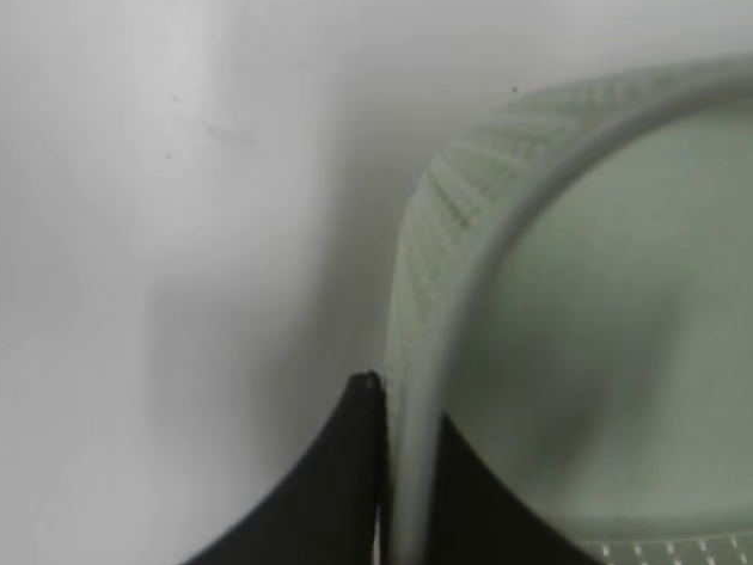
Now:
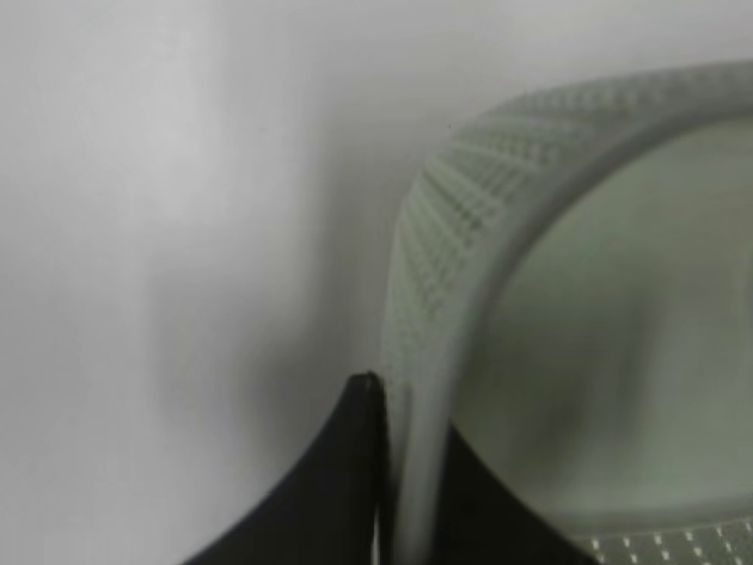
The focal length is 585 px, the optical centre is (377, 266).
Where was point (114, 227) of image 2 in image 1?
[135, 144]
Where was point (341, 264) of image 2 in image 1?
[387, 220]
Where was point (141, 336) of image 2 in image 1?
[153, 273]
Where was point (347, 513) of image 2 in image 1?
on the gripper
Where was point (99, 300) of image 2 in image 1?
[110, 226]
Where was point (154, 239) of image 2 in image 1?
[180, 164]
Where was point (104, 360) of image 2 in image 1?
[108, 295]
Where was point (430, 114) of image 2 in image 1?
[514, 55]
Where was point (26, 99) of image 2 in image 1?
out of view
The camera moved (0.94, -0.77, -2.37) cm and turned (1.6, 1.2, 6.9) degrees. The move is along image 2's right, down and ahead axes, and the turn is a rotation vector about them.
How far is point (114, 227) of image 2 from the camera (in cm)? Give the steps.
Match in image 1: (135, 144)
Lens distortion: small
Without the rotation = (135, 144) rotated by (-1.6, -1.2, -6.9) degrees = (110, 191)
Shift in y = 191 - 227 = -36 px
Pixels from centre = 191 - 266 = -75 px
Depth = (focal length * move down - pixels from centre * move ahead) / shift = (585 * (-0.77) - (-75) * (-2.37)) / (-36) = (-450.45 - 177.75) / (-36) = -628.2 / (-36) = 17.5 cm
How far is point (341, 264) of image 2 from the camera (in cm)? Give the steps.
Match in image 1: (387, 220)
Lens distortion: small
Without the rotation = (387, 220) rotated by (-1.6, -1.2, -6.9) degrees = (370, 236)
Shift in x = 370 - 341 = 29 px
Pixels from centre = 370 - 377 = -7 px
Depth = (focal length * move right - pixels from centre * move ahead) / shift = (585 * 0.94 - (-7) * (-2.37)) / 29 = (549.9 - 16.59) / 29 = 533.31 / 29 = 18.4 cm
